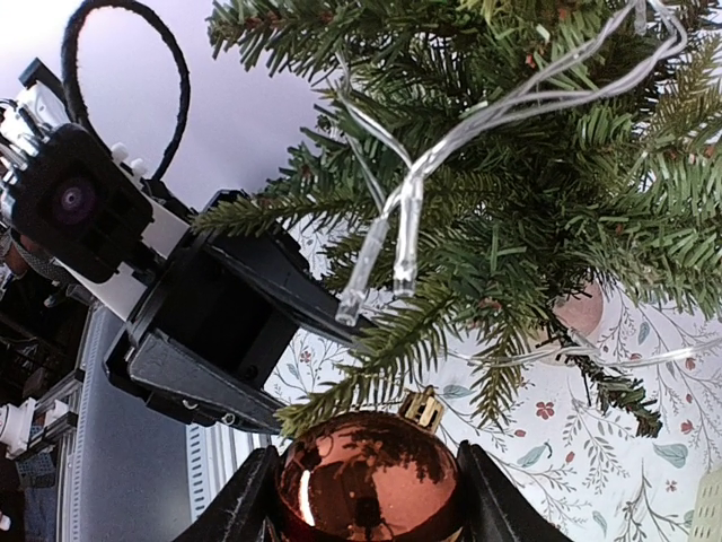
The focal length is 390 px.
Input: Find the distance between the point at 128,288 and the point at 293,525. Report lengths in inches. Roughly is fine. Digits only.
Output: 5
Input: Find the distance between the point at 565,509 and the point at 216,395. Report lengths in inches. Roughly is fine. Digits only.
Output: 11
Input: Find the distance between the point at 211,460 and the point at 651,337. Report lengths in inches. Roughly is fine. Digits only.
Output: 20
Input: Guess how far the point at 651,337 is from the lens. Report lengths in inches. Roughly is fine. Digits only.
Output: 11
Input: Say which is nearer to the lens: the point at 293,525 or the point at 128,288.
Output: point at 293,525
